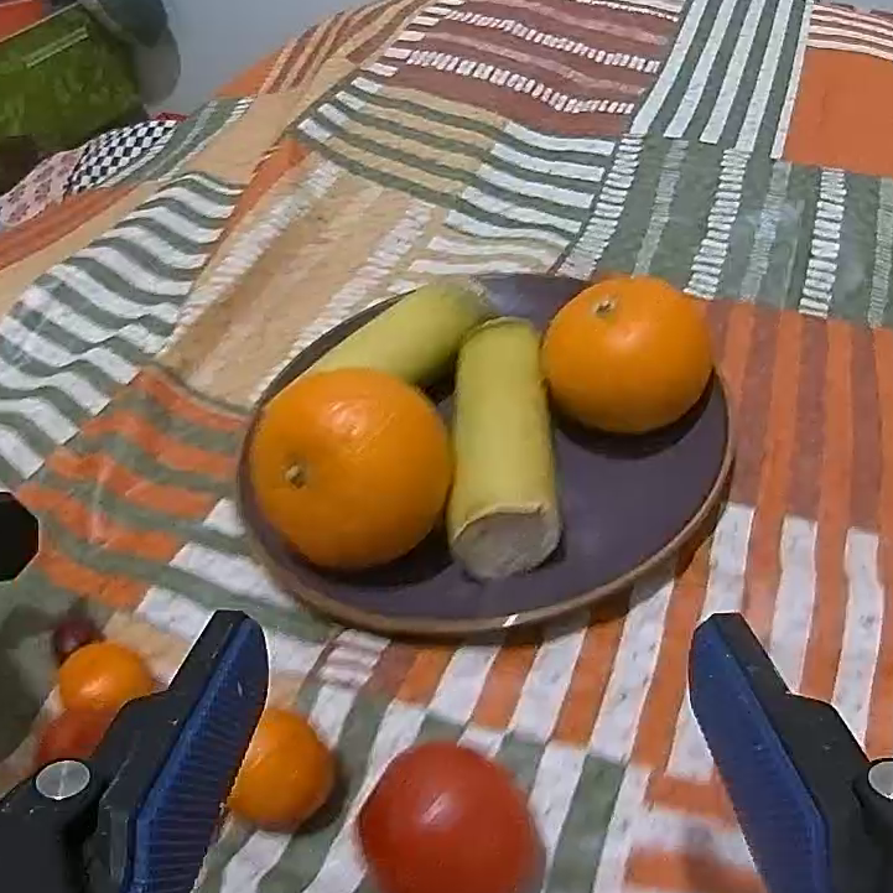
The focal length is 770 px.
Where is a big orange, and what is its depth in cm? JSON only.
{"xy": [347, 453], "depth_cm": 22.8}
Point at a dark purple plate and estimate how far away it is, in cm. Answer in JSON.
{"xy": [635, 498], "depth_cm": 26.3}
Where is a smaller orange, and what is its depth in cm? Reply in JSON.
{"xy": [285, 778], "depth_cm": 17.9}
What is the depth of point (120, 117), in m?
1.507
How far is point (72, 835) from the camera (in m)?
0.066
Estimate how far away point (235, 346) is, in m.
0.361
